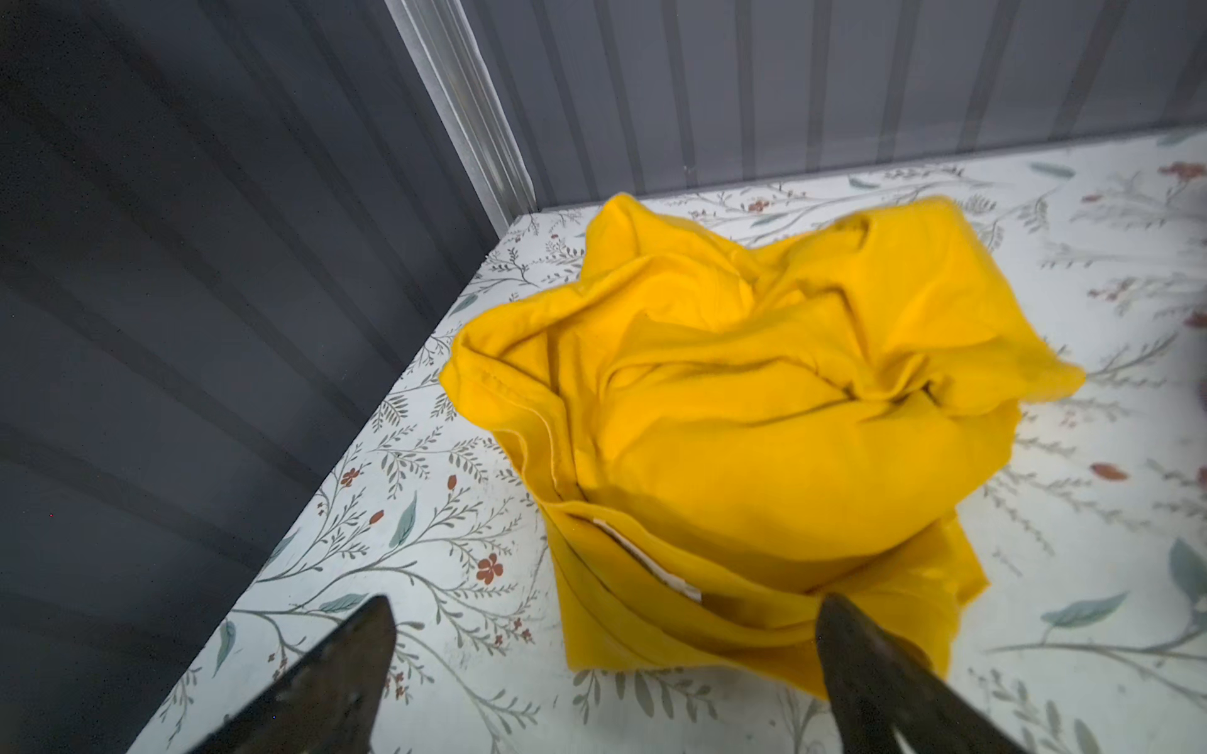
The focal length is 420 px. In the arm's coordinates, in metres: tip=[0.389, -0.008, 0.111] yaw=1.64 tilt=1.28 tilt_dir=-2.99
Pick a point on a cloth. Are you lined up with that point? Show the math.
Cloth: at (751, 424)
Going straight down, the gripper lands at: (672, 711)
Offset right in the picture ≈ 0.051 m
Offset up in the picture ≈ 0.077 m
Picture right, in the arm's axes = (cos(yaw), sin(yaw)) = (cos(1.64), sin(1.64)) = (-0.069, 0.998)
Picture up, in the arm's axes = (-sin(yaw), cos(yaw)) = (-0.998, -0.069)
Move = offset right × picture right + offset up × picture up = 0.051 × (-0.069, 0.998) + 0.077 × (-0.998, -0.069) = (-0.080, 0.046) m
New position = tip + move = (0.389, -0.008) + (-0.080, 0.046) = (0.309, 0.038) m
Length of the move = √((-0.080)² + 0.046²) = 0.092 m
Lined up (within 0.02 m)? 0.092 ≥ 0.02, so no
